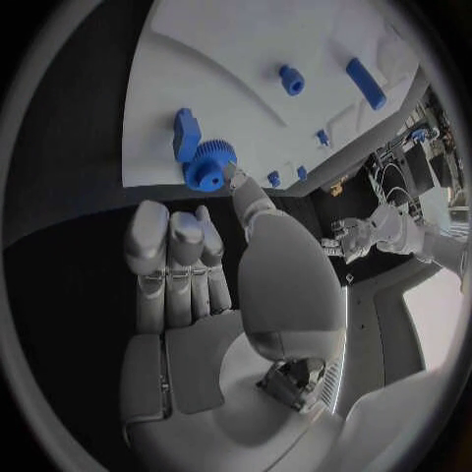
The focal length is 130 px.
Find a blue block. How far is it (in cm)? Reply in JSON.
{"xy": [185, 134], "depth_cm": 6.7}
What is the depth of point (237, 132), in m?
0.12
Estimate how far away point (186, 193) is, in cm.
19.2
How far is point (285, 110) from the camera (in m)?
0.10
